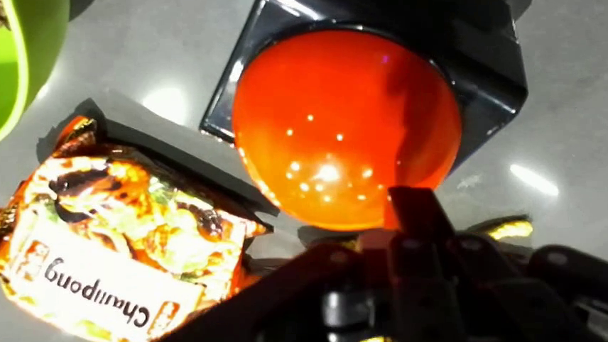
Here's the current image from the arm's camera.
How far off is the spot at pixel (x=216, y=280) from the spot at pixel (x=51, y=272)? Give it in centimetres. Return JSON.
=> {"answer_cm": 10.5}
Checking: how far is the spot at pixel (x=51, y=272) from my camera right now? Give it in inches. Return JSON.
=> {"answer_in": 13.4}
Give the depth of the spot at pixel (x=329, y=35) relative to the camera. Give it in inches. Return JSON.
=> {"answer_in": 7.1}
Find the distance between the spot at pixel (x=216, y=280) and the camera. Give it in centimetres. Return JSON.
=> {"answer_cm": 36.4}
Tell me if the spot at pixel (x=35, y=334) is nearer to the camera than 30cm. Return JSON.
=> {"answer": false}
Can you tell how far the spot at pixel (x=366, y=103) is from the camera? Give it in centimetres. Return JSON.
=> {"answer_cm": 17.3}
